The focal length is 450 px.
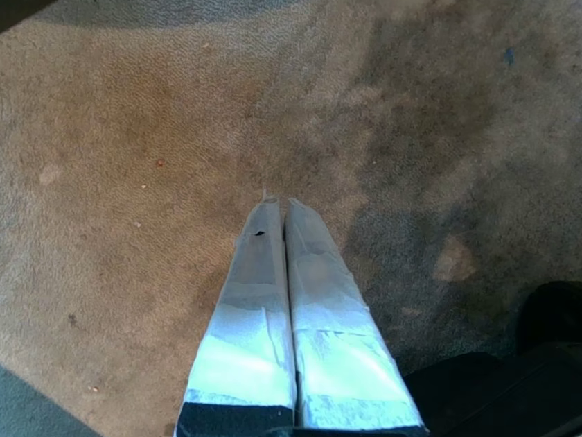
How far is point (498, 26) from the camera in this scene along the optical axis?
1.509ft

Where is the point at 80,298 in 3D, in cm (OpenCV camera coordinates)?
(-24.0, 9.1, 48.0)

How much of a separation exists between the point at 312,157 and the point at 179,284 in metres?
0.20

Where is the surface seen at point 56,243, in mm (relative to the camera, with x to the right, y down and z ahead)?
(-259, 27, 465)

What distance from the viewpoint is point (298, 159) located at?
1.544ft

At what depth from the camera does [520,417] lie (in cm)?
30.3

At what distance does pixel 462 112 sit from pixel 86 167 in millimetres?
389

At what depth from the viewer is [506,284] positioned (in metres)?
0.52

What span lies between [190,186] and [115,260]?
0.12m

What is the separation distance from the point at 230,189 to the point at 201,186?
0.03 meters

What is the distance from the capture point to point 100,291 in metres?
0.48

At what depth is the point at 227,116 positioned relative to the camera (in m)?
0.46

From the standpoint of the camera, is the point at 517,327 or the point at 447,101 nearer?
the point at 447,101

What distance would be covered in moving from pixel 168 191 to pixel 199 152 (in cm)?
5.4

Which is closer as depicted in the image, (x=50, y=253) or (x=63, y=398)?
(x=50, y=253)

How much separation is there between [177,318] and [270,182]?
0.19 m

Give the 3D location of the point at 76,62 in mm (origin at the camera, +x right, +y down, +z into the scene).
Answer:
(-215, -157, 431)

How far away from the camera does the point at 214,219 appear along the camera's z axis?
47.6 centimetres

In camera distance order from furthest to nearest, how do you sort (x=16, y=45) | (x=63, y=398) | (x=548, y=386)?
(x=63, y=398) > (x=16, y=45) > (x=548, y=386)

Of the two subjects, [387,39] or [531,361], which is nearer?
[531,361]

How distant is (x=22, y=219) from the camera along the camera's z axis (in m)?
0.46

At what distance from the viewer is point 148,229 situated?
471 millimetres

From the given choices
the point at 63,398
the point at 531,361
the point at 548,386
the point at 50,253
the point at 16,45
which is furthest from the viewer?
the point at 63,398
